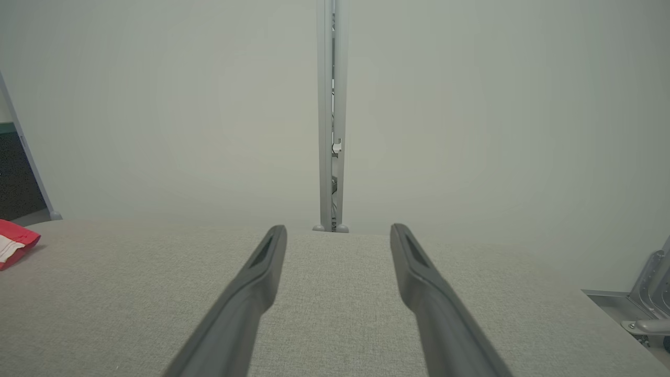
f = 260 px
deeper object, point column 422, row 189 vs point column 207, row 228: Point column 422, row 189
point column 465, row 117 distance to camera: 651 mm
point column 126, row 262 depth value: 373 mm
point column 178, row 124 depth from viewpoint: 735 mm
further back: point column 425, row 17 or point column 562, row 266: Point column 562, row 266
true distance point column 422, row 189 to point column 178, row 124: 723 mm
